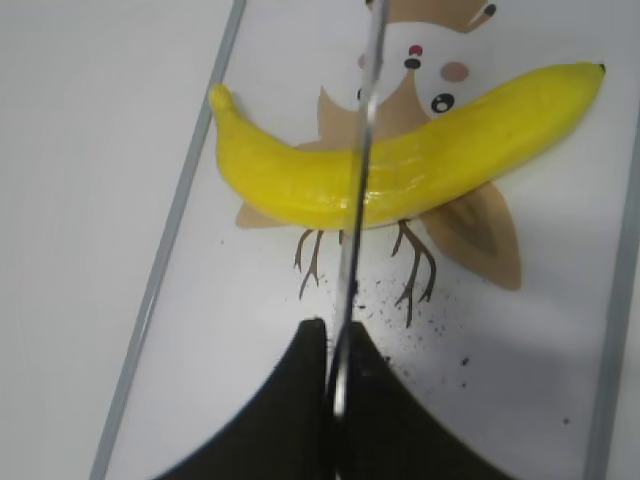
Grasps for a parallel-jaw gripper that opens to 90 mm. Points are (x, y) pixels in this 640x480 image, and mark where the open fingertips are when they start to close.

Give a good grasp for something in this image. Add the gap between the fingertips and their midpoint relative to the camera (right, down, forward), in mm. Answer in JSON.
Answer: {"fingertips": [[389, 253], [392, 132]], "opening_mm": 60, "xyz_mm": [32, -16, 235]}

